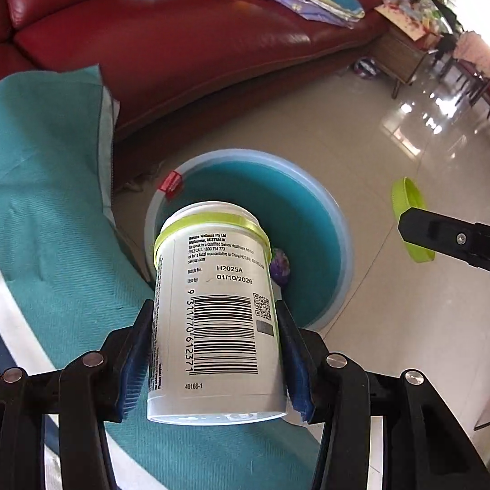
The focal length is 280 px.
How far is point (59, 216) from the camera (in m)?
0.202
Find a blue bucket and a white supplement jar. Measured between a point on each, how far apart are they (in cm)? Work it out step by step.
Blue bucket: at (302, 219), depth ~ 37.4 cm
White supplement jar: at (214, 348), depth ~ 8.0 cm
Offset in the image plane ~ 13.9 cm
Depth offset = 37.4 - 8.0 = 29.4 cm
Total distance = sqrt(offset in the image plane**2 + depth offset**2) = sqrt(13.9**2 + 29.4**2) = 32.5 cm
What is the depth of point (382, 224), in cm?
88.5
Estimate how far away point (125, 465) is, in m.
0.137
